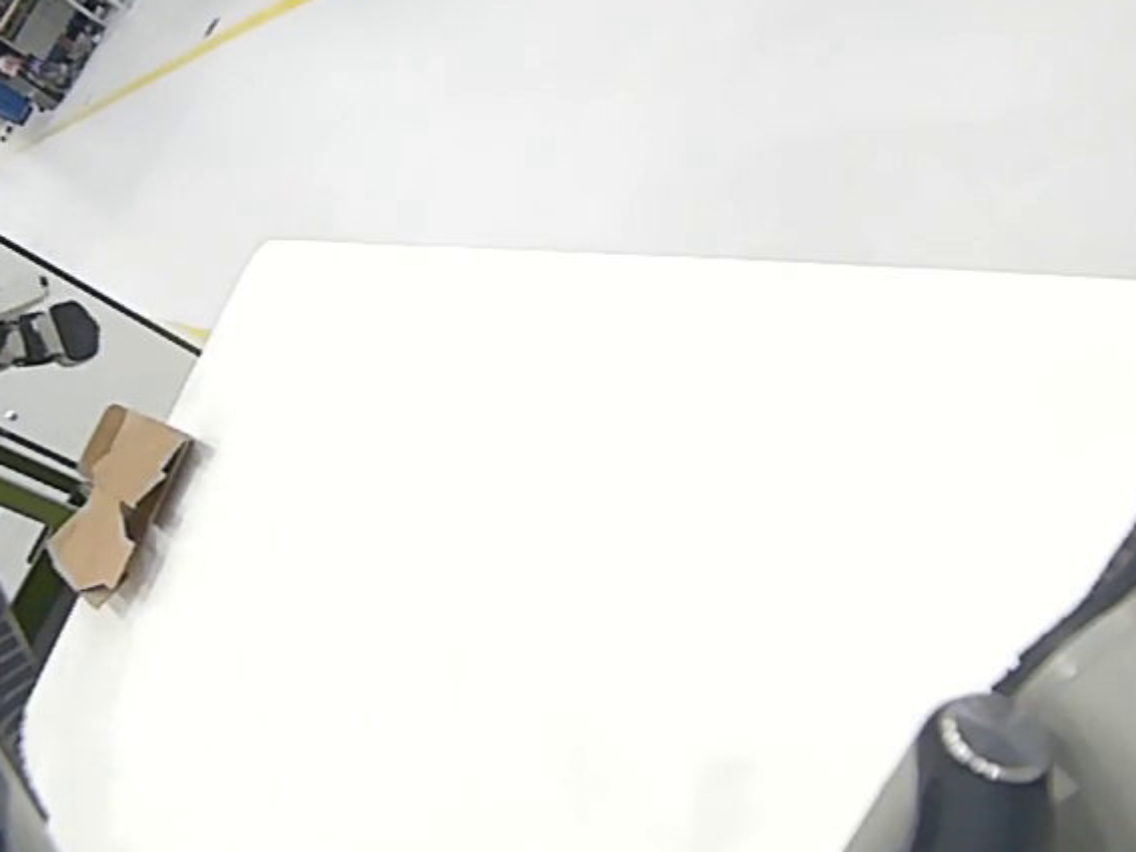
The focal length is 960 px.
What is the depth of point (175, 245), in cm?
325.7
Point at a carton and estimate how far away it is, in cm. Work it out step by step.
Position in the image: (119, 524)
Edges: (78, 596), (157, 420)
Apparent span = sqrt((157 - 78)^2 + (596 - 420)^2) = 193 px
True span: about 15.6 cm
Distance = focal length * true span / apparent span = 960 * 15.6 / 193 = 77.6 cm
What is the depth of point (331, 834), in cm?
46.4
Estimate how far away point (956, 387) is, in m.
0.327
